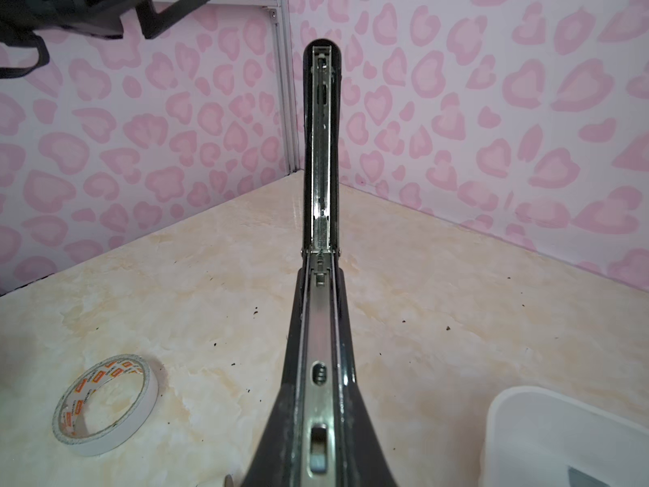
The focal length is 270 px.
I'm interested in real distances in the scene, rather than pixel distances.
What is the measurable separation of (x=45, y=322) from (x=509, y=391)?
594 millimetres

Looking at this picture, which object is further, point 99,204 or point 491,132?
point 99,204

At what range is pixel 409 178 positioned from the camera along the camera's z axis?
0.640 m

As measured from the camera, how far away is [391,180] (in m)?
0.673

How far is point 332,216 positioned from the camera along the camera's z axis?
0.382 feet

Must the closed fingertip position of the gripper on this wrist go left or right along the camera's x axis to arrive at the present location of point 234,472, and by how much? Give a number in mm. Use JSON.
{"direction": "left", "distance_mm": 79}

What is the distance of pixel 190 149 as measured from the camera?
2.171 feet

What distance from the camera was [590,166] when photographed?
425 mm

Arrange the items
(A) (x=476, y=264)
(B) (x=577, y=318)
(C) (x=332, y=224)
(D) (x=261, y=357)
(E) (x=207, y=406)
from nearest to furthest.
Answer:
(C) (x=332, y=224) < (E) (x=207, y=406) < (D) (x=261, y=357) < (B) (x=577, y=318) < (A) (x=476, y=264)

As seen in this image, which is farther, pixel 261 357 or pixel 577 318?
pixel 577 318

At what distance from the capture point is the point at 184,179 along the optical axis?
2.215 feet

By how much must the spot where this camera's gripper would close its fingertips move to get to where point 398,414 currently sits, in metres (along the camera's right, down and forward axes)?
(0.080, 0.114, 0.188)

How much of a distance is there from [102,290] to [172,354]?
0.208m

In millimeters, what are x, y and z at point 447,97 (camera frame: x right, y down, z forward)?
(230, -257, 520)

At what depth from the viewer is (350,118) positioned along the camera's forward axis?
684 millimetres

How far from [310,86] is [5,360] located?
1.686 ft

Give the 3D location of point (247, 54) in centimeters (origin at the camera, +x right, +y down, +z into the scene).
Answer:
(-19.5, -44.4, 67.9)

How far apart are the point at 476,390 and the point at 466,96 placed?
0.452 meters

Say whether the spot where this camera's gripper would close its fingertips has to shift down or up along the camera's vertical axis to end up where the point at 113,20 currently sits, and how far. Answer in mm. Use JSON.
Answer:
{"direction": "up", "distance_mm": 175}

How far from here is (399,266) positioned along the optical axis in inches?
18.46

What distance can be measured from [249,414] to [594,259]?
57.4cm

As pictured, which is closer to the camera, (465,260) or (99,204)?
(465,260)

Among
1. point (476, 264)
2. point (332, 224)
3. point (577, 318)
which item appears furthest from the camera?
point (476, 264)

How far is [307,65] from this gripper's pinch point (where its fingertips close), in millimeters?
128

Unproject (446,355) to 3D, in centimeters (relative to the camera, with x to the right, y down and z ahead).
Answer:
(14.8, 12.7, 33.7)

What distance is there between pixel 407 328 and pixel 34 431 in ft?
1.432

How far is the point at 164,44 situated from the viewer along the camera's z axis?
0.551m
